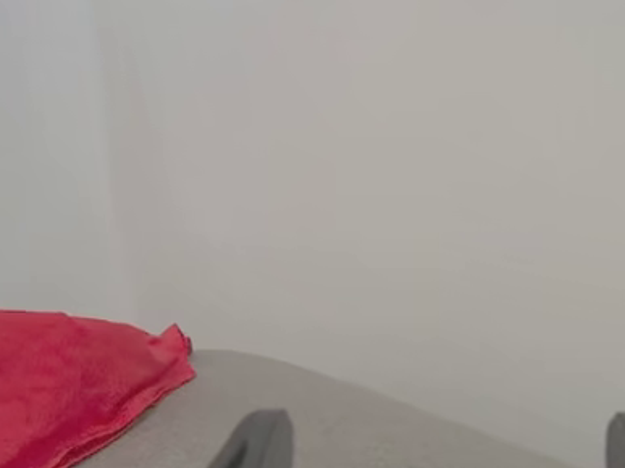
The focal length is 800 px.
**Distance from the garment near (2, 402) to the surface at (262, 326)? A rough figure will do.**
48 cm

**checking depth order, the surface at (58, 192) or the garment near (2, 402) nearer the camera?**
the garment near (2, 402)

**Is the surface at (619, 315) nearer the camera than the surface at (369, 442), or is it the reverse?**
the surface at (369, 442)

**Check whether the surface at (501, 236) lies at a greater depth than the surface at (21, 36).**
no

